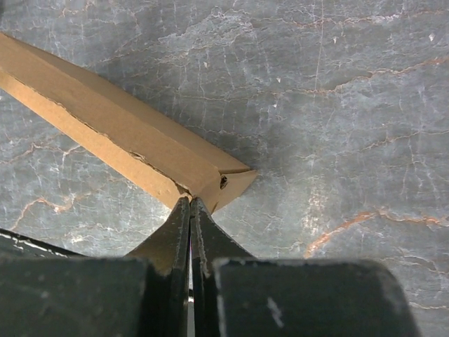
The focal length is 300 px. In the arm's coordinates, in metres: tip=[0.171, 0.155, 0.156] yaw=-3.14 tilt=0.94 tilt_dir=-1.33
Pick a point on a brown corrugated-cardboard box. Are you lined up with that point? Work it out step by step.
Brown corrugated-cardboard box: pixel (175, 165)
Going straight down, the gripper lands at: (239, 188)
Gap right in the image ≈ -0.011 m
Gap up in the image ≈ 0.019 m
Image right, in the arm's axes = (cos(yaw), sin(yaw)) = (cos(-3.14), sin(-3.14)) = (-1.000, -0.002)
Image up, in the arm's axes = (-sin(yaw), cos(yaw)) = (0.002, -1.000)
Move = gap right × image right + gap up × image up = -0.011 × (-1.000, -0.002) + 0.019 × (0.002, -1.000) = (0.011, -0.019) m
Target = tip + move = (0.171, 0.155) + (0.011, -0.019) = (0.182, 0.136) m
Distance to move = √(0.011² + (-0.019)²) = 0.022 m
Lined up (within 0.02 m)? 0.022 ≥ 0.02, so no
